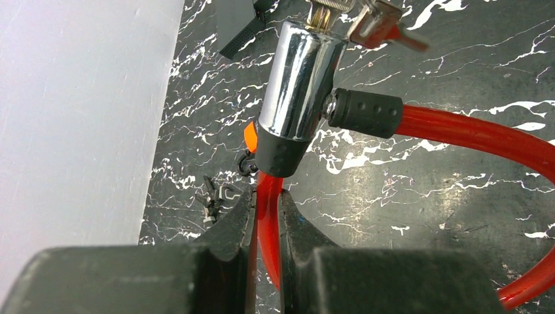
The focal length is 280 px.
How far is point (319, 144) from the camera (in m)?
0.344
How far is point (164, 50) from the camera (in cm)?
72.7
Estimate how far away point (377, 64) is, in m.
0.314
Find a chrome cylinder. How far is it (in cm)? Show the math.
Pixel: (309, 52)
Endpoints: (281, 138), (315, 32)
Apparent size = √((315 − 281)² + (138 − 32)²) = 111 px
Physical size ≈ 4.0 cm
Distance = focal length × physical size / apparent size = 280 × 4.0 / 111 = 10.1 cm
